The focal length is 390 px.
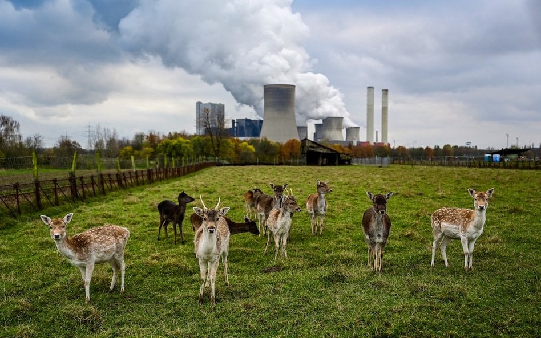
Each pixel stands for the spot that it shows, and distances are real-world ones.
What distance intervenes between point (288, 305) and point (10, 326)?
13.0ft

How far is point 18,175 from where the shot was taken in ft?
57.0

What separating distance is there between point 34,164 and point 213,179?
1506cm

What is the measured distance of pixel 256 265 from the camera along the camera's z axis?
838cm

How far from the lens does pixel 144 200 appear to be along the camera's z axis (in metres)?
18.1

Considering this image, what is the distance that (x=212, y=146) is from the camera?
79.7 meters

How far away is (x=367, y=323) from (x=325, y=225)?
6.95 m

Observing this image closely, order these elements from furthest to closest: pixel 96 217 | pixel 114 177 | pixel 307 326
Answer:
pixel 114 177, pixel 96 217, pixel 307 326

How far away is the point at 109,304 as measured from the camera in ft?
20.8

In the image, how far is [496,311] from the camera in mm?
5527

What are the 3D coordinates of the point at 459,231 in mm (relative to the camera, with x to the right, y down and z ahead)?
(3614, 1188, 7492)

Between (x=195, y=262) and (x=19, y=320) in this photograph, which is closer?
(x=19, y=320)

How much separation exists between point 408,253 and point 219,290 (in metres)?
4.57

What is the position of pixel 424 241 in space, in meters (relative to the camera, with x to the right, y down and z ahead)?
(3.90, 1.85, 9.95)

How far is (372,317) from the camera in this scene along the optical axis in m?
5.37

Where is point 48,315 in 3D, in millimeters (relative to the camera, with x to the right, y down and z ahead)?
(-3318, 2189, 5855)

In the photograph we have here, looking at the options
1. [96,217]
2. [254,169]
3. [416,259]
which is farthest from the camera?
[254,169]

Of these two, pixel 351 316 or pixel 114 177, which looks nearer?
pixel 351 316

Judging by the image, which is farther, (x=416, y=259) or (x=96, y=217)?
(x=96, y=217)

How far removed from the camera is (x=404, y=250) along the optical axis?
9250mm

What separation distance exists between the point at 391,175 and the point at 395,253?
2520cm

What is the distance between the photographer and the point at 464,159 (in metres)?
56.3

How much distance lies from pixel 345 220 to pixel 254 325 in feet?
26.6
